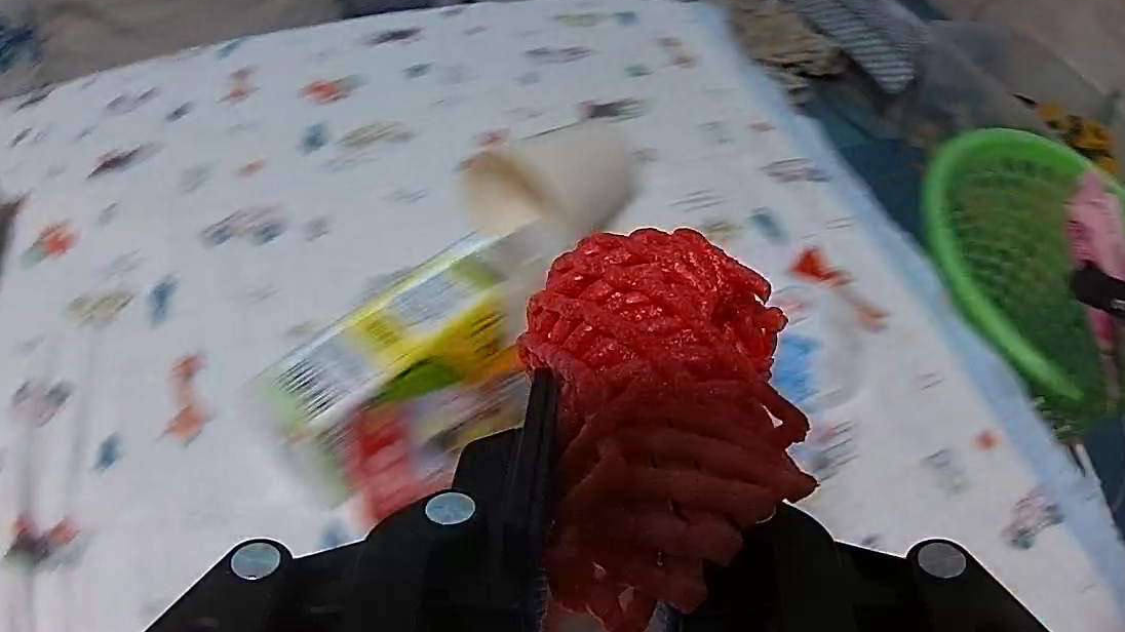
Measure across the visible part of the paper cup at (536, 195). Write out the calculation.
Real span ≈ 9.7 cm
Edge pixels: (470, 216), (634, 166)
Span in pixels = √((634 − 470)² + (216 − 166)²) = 171 px
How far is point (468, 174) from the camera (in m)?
0.334
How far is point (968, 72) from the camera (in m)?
0.791
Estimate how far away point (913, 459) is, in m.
0.279
